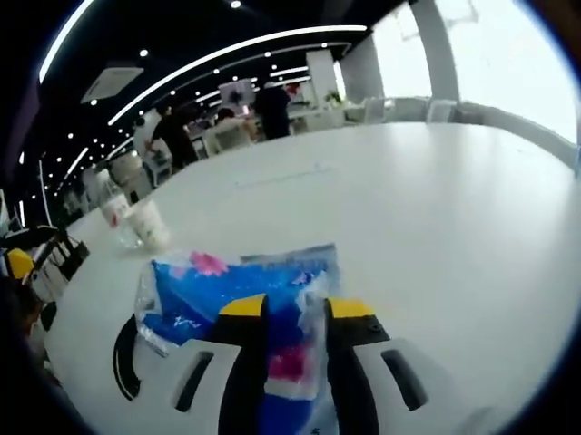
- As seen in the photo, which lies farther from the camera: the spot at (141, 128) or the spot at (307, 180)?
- The spot at (141, 128).
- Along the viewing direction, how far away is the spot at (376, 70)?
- Around 318.2 centimetres.
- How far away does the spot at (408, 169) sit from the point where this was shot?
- Around 33.1 centimetres.
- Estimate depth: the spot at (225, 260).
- Around 22.0 centimetres.
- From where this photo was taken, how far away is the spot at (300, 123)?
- Around 276.9 centimetres.
